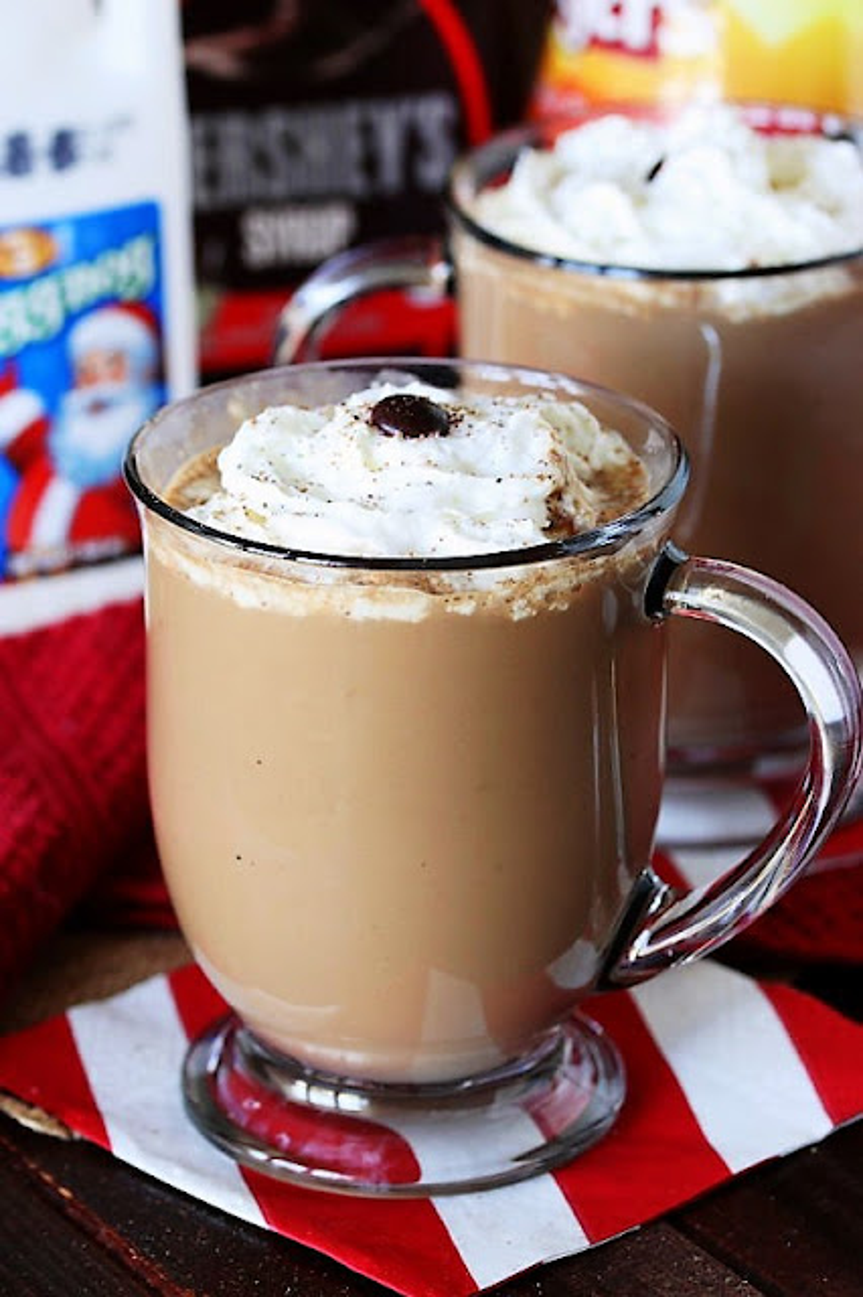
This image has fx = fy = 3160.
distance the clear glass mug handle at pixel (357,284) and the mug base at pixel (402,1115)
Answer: ~207 millimeters
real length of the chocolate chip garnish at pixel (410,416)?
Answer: close to 13 millimeters
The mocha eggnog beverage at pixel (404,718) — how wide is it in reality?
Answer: Something like 83 millimeters.
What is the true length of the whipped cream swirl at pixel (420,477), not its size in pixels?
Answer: About 75 millimeters, I think.
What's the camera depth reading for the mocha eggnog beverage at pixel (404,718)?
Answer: That's 505 millimeters.
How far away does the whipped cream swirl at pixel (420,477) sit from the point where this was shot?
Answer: Roughly 515 millimeters from the viewpoint.
